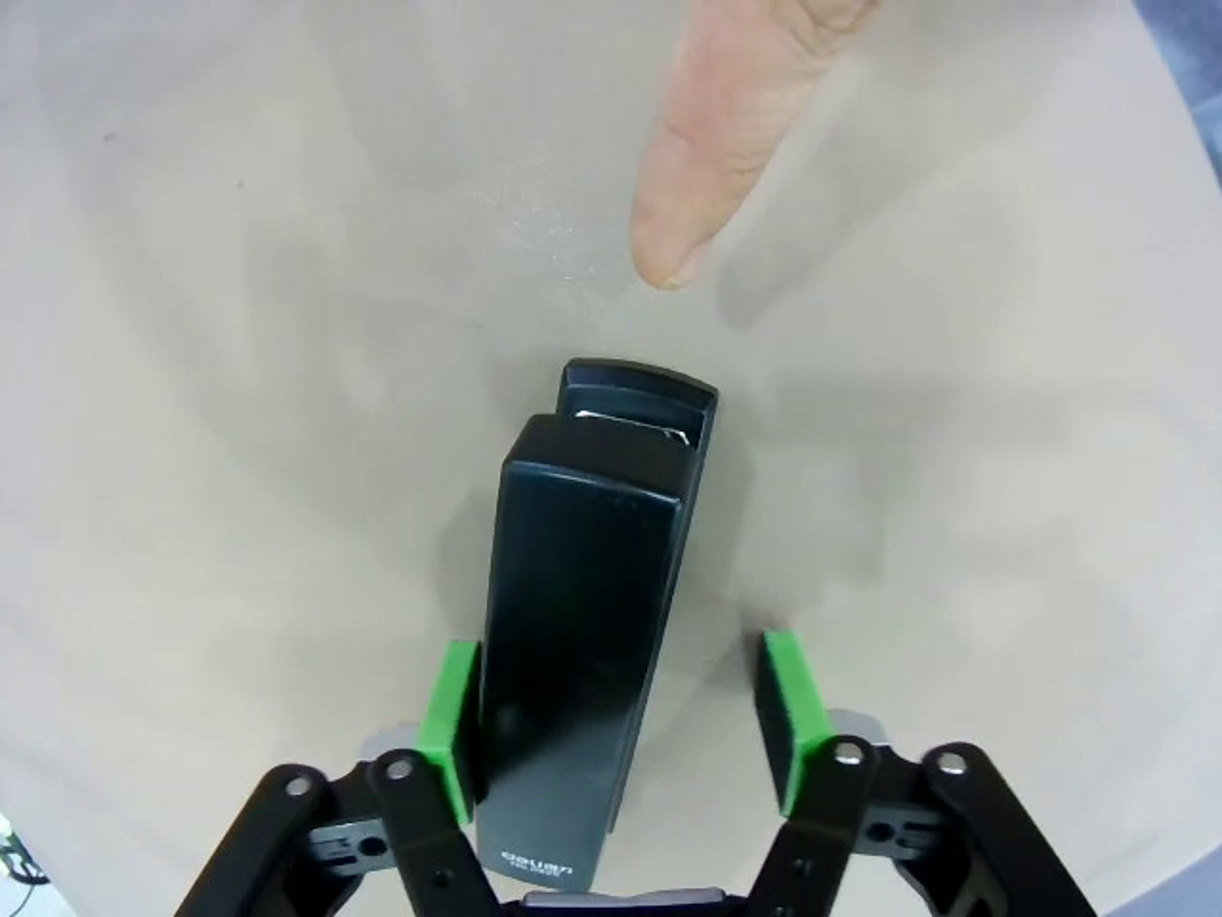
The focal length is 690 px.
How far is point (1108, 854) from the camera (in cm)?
16.2
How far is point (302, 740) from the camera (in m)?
0.19
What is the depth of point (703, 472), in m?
0.15
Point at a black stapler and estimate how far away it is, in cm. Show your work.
Position in the image: (583, 652)
Endpoints: (488, 601), (661, 642)
Size in the image = sqrt((661 - 488)**2 + (642 - 601)**2) = 178 px
Actual size ~ 2.7 cm
Depth = focal length * actual size / size in the image = 690 * 2.7 / 178 = 10.5 cm
